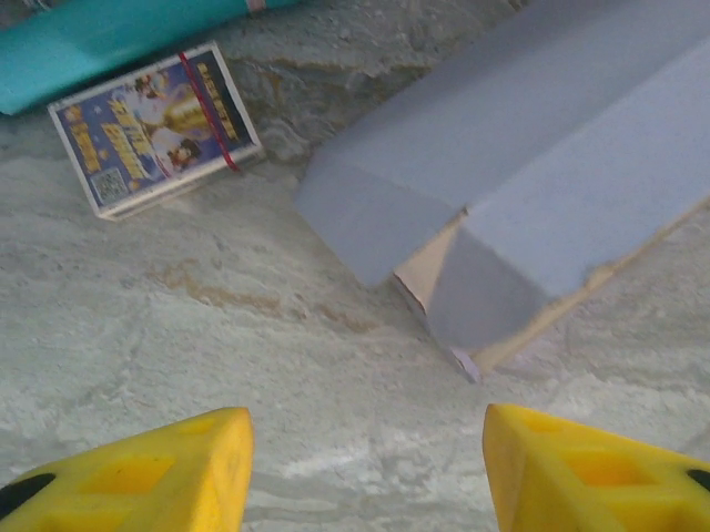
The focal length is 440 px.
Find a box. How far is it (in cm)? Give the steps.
Position in the image: (144, 135)
Edges: (74, 167), (239, 95)
Span in pixels = sqrt((239 - 74)**2 + (167 - 95)**2) = 180 px
Real span ~ 8.8 cm
Distance = focal length * real span / span in pixels = 440 * 8.8 / 180 = 21.5 cm
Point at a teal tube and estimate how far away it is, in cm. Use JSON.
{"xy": [72, 43], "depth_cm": 20.0}
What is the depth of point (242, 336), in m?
0.233
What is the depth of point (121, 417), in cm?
22.7
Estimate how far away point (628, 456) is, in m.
0.068
